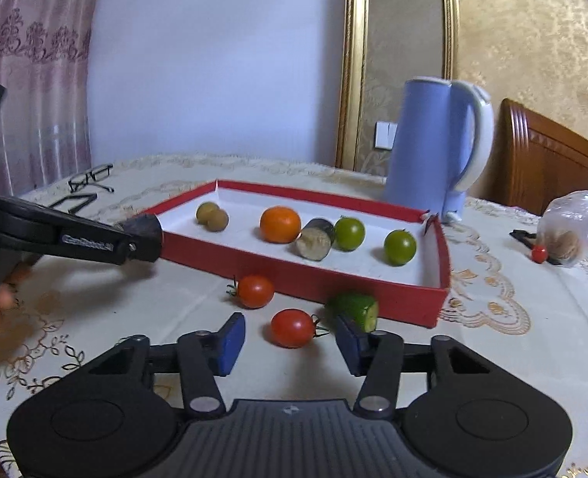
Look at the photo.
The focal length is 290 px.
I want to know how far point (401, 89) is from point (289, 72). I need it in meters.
roughly 0.415 meters
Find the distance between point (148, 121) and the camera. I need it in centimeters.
It's 109.5 centimeters away.
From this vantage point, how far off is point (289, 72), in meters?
0.959 meters or so.
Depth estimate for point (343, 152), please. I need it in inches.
Depth: 37.4 inches.
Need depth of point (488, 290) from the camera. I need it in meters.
0.248 meters.
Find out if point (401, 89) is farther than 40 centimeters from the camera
yes
